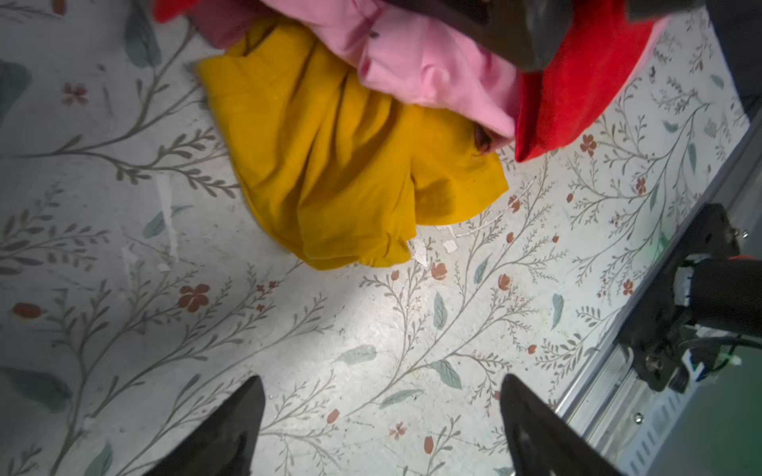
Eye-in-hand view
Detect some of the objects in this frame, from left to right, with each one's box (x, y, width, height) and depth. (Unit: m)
1. yellow cloth: [198, 17, 310, 252]; 0.131 m
2. pink cloth: [263, 0, 255, 150]; 0.122 m
3. red cloth: [516, 0, 137, 162]; 0.096 m

